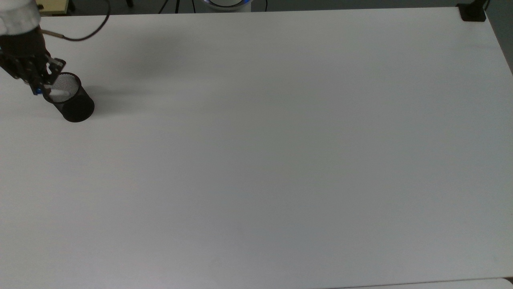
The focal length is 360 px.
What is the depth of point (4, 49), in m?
0.642
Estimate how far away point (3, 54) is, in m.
0.683
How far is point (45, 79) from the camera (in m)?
0.732
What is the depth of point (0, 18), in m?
0.578
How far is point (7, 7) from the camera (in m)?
0.570
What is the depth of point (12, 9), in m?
0.576
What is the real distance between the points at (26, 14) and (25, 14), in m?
0.003
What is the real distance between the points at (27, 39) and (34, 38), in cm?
1.4
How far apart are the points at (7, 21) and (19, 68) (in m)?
0.135
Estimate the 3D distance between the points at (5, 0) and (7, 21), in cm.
3.6
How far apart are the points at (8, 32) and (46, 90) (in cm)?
17.4
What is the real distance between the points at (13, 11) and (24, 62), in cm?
14.0
